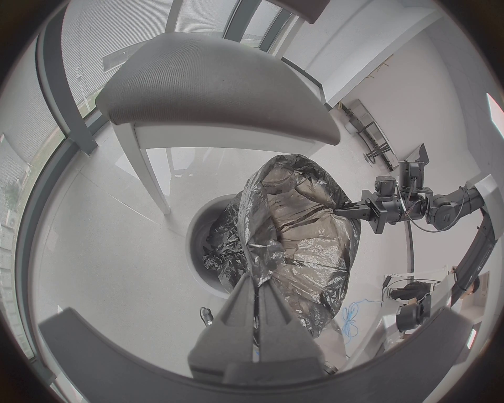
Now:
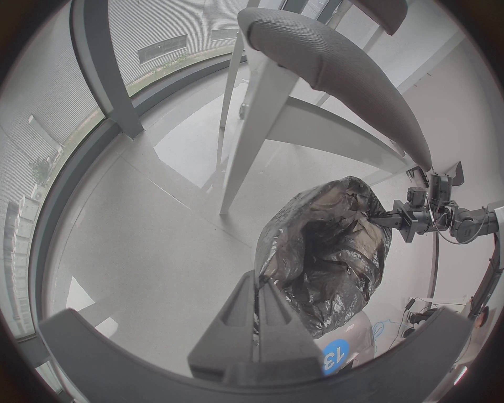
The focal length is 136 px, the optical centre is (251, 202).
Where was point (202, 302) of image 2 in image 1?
[157, 296]
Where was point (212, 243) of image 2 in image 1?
[159, 241]
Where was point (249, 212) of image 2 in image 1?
[191, 210]
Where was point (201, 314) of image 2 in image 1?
[158, 307]
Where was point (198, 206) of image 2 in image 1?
[144, 209]
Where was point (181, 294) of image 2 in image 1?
[138, 290]
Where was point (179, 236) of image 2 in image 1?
[131, 238]
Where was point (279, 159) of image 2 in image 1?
[220, 158]
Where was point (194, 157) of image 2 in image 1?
hidden
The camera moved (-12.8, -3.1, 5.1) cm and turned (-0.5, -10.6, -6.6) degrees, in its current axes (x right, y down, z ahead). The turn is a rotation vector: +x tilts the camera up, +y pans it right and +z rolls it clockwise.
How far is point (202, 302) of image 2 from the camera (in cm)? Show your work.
Match in image 1: (157, 296)
Lens distortion: too large to triangulate
Depth ≈ 34.2 cm
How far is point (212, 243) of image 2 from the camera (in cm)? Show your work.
Match in image 1: (159, 241)
Lens distortion: too large to triangulate
Depth ≈ 40.4 cm
